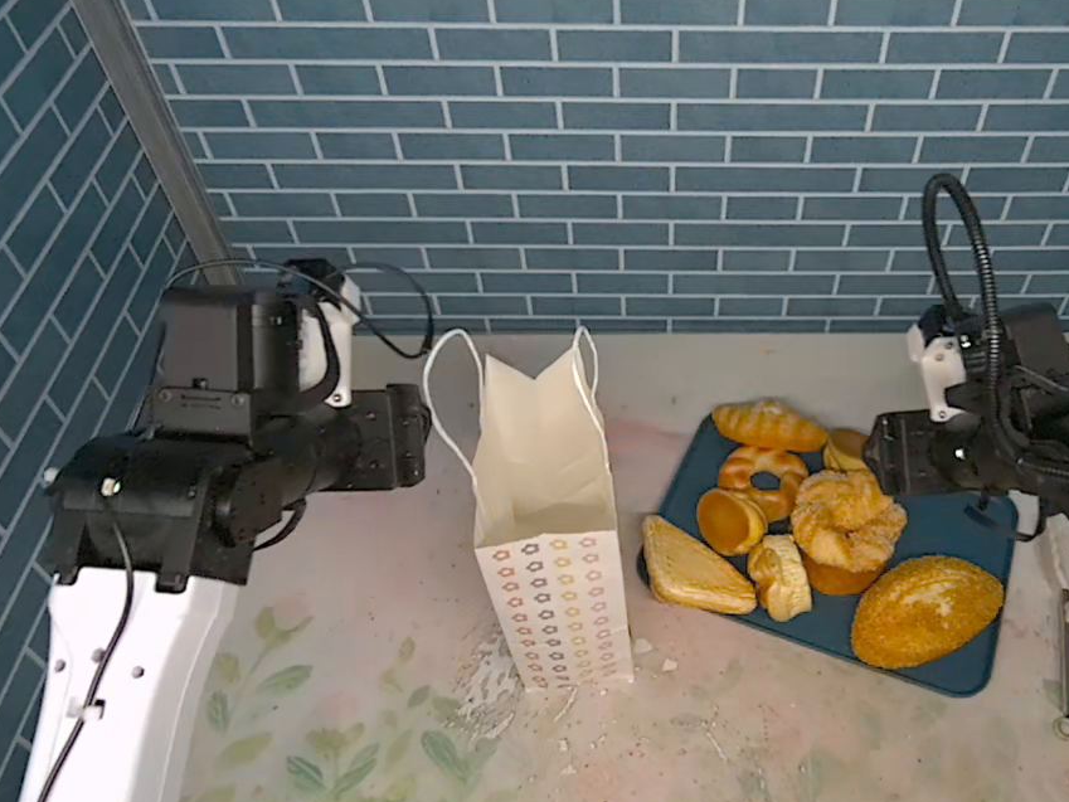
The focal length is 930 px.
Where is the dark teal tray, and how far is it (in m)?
(985, 539), 1.033 m
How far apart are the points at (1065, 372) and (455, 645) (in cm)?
65.6
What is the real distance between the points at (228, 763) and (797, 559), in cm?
58.6
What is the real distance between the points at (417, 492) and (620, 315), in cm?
70.4
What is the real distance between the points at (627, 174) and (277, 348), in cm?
66.7
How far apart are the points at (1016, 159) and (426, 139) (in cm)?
68.5
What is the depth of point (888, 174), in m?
1.089
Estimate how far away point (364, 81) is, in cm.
100.6
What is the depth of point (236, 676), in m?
0.940
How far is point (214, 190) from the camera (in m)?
1.109
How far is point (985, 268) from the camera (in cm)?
59.3
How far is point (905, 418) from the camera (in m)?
0.715
